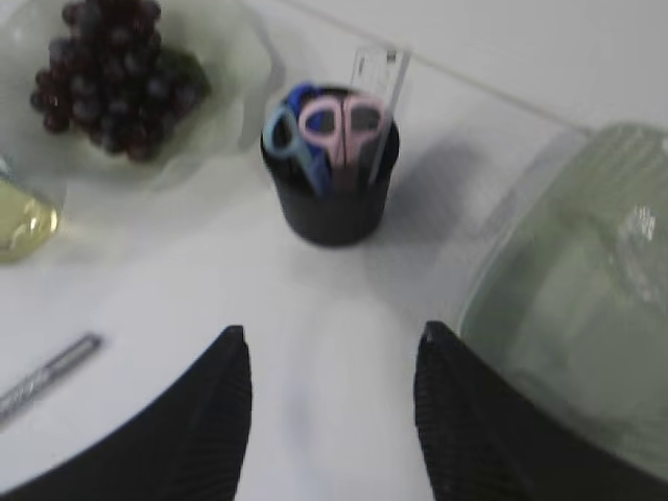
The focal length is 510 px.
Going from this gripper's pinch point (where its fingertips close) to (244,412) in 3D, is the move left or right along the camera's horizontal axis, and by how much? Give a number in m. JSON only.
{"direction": "left", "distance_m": 0.018}

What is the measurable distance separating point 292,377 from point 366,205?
131mm

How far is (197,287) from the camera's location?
0.378 metres

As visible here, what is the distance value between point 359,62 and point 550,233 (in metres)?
0.216

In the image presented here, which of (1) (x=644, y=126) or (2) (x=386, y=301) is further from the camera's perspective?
(2) (x=386, y=301)

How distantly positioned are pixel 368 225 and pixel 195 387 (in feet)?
0.921

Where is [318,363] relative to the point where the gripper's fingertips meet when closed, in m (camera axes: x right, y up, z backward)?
(-0.010, -0.067, -0.235)

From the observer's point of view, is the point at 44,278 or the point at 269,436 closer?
the point at 269,436

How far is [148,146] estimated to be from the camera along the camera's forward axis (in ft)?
1.293

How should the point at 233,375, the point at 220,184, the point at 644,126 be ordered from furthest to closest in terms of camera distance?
the point at 220,184, the point at 644,126, the point at 233,375

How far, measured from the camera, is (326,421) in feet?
1.127

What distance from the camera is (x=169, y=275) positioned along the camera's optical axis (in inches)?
15.01

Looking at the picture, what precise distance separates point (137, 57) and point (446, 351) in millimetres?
345

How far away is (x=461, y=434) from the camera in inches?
3.43

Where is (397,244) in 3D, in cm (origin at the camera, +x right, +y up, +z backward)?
(4.7, -1.1, -38.5)

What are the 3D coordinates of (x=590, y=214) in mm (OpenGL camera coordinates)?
(189, 12, -383)

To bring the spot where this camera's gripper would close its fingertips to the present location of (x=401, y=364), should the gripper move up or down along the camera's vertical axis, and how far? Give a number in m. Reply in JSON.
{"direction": "down", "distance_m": 0.067}

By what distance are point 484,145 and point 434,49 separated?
0.339ft

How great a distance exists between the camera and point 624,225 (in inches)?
14.87

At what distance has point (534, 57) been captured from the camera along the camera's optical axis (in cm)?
44.4

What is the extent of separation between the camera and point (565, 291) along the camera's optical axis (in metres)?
0.365

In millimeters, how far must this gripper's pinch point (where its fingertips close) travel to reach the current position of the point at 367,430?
246

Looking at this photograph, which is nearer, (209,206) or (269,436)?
(269,436)

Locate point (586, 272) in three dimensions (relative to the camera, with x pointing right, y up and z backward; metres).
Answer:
(0.179, -0.030, -0.369)

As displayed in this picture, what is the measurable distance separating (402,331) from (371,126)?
147 mm

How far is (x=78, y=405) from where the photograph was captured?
1.155ft

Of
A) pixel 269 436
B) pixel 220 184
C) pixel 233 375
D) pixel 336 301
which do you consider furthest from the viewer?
pixel 220 184
